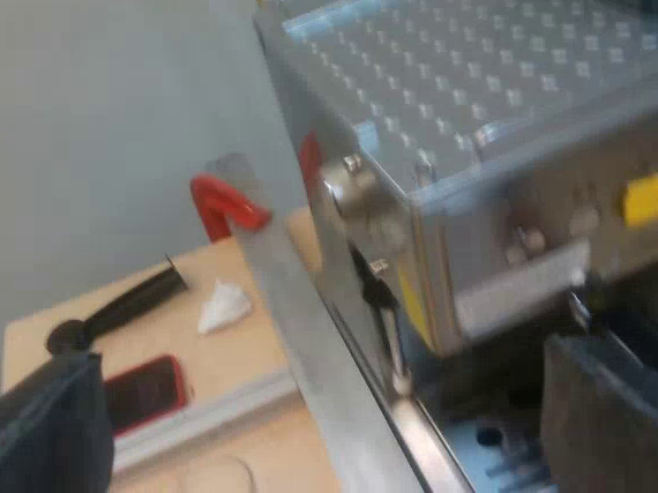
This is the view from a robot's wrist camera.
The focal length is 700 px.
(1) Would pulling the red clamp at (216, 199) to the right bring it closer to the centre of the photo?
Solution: yes
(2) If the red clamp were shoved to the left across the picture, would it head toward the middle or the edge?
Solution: the edge
